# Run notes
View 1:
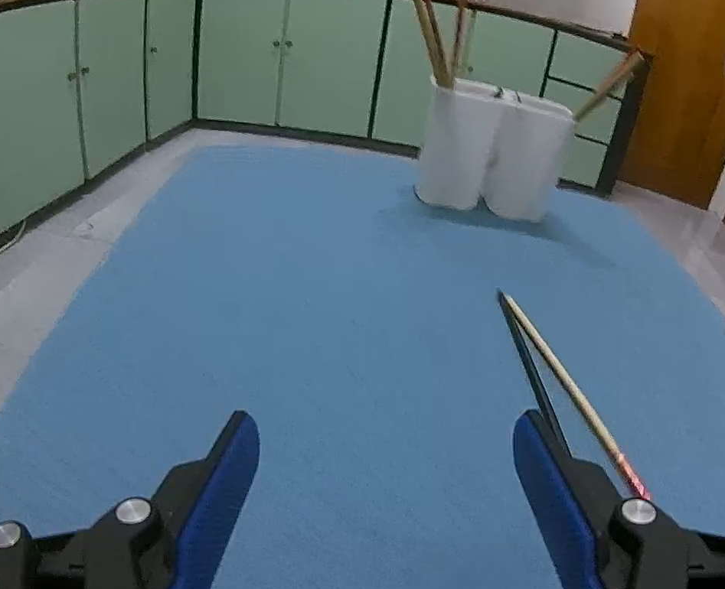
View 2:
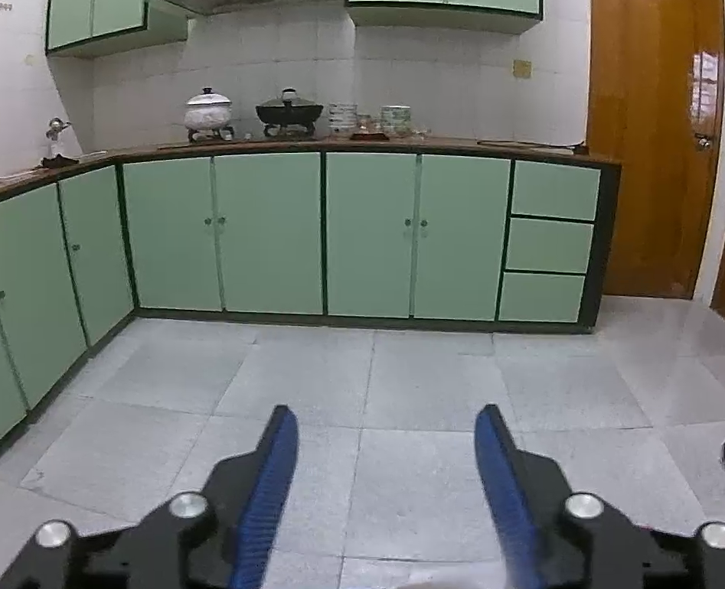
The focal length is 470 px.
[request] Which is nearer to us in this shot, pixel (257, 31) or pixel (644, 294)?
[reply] Pixel (257, 31).
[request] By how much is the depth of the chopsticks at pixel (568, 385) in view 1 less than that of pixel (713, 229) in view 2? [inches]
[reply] 76.5 inches.
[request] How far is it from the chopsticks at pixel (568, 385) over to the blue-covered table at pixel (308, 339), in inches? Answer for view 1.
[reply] 6.6 inches.
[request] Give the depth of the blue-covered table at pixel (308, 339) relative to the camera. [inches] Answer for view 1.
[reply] 11.4 inches.
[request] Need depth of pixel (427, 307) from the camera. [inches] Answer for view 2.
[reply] 78.6 inches.
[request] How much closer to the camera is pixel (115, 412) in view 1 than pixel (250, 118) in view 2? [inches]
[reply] 80.5 inches.
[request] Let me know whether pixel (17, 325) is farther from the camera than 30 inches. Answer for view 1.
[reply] Yes.
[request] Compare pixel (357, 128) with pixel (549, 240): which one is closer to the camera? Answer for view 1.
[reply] Pixel (549, 240).
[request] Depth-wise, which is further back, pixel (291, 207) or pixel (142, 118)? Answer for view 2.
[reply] Pixel (142, 118).
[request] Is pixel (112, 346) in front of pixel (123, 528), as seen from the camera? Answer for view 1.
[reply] No.
